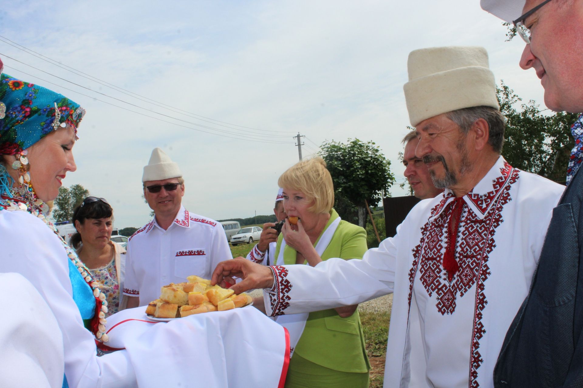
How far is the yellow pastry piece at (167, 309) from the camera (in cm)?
199.0
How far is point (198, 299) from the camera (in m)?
2.041
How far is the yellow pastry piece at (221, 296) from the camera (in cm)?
203.5
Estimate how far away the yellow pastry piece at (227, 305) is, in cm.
193.1
